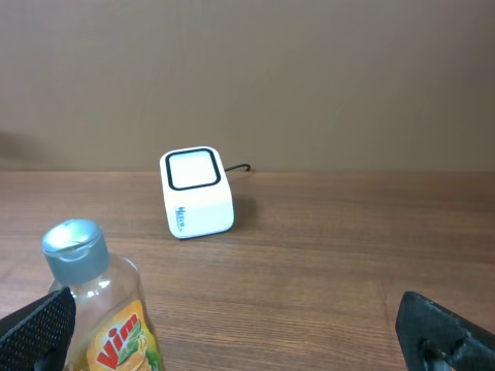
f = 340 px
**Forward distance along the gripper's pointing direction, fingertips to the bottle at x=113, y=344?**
6.3 cm.

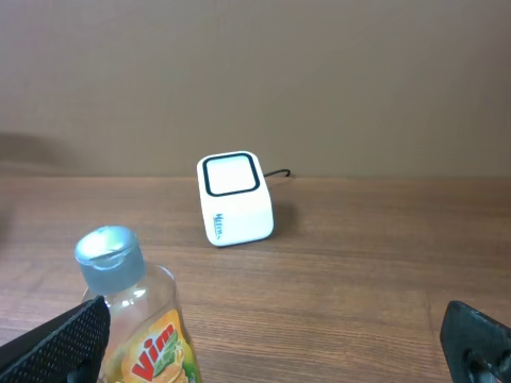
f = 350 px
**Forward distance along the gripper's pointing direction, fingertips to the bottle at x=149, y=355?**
6.3 cm.

